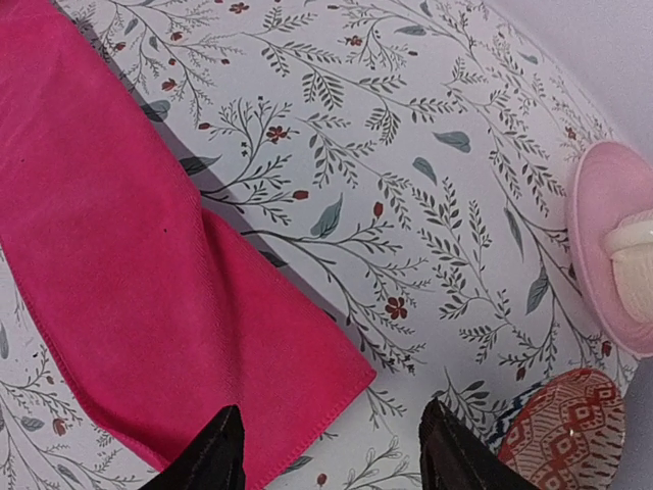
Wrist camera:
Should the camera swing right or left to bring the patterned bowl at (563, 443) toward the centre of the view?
right
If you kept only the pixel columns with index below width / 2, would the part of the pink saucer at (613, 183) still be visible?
no
